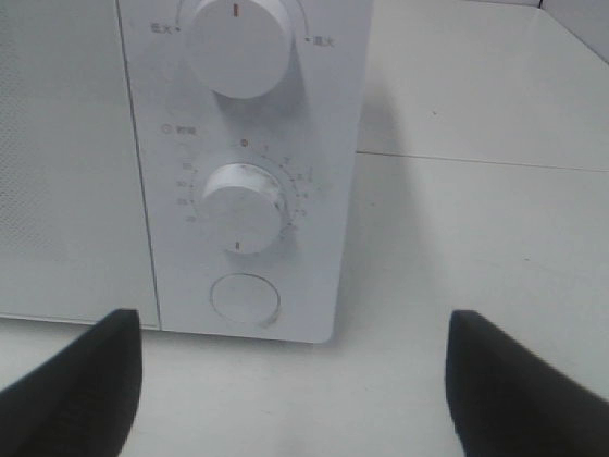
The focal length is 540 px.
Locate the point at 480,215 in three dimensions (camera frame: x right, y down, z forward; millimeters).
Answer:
(143, -10, 447)

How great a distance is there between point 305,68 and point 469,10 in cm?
91.8

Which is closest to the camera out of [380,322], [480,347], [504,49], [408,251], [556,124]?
[480,347]

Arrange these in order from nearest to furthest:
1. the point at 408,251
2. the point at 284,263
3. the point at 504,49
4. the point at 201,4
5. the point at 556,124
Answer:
1. the point at 201,4
2. the point at 284,263
3. the point at 408,251
4. the point at 556,124
5. the point at 504,49

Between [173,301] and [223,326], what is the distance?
0.030m

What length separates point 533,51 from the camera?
2.677 feet

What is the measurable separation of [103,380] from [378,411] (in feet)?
0.714

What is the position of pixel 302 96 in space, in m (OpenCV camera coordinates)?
(-0.001, -0.053, 0.215)

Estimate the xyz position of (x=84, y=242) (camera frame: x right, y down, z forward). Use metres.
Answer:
(-0.108, 0.007, 0.265)

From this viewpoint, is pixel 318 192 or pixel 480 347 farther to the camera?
pixel 318 192

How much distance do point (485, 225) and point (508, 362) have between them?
35.7 cm

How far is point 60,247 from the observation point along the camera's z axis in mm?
268

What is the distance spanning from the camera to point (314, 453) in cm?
26.7

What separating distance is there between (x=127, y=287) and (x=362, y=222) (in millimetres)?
202

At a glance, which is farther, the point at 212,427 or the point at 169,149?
the point at 212,427

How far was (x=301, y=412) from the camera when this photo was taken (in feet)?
0.933

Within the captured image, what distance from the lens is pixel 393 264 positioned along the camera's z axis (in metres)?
0.387

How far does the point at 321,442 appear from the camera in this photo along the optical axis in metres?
0.272

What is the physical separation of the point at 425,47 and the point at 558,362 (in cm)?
58.9

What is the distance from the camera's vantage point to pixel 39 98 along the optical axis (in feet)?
0.729

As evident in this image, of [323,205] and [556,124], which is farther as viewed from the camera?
[556,124]

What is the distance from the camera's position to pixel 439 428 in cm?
28.4

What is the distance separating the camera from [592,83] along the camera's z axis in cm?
72.2
